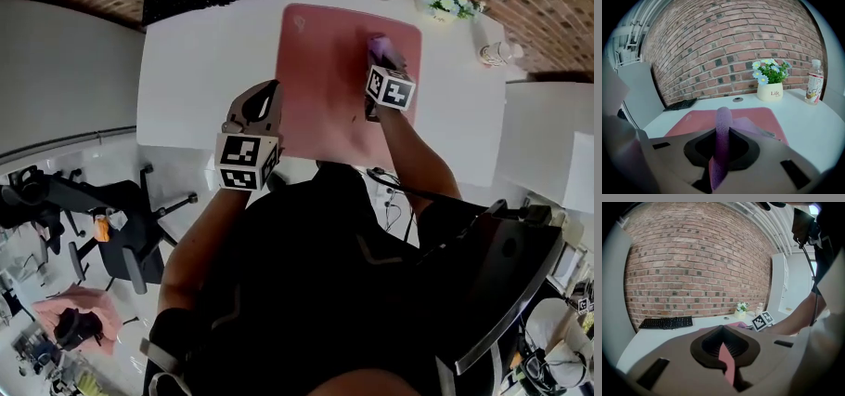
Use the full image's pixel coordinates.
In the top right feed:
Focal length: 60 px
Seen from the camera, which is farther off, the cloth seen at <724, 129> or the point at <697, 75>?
The point at <697, 75>.
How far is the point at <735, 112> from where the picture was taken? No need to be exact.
0.22 m.
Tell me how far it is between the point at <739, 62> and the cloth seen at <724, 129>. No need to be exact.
0.35 m.
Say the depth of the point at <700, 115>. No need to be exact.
0.25 m.
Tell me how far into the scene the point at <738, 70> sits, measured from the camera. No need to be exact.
0.32 m.
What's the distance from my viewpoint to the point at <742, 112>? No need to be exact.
0.20 m.
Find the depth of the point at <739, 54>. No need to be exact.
0.28 m.
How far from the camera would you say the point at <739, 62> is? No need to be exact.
0.30 m.
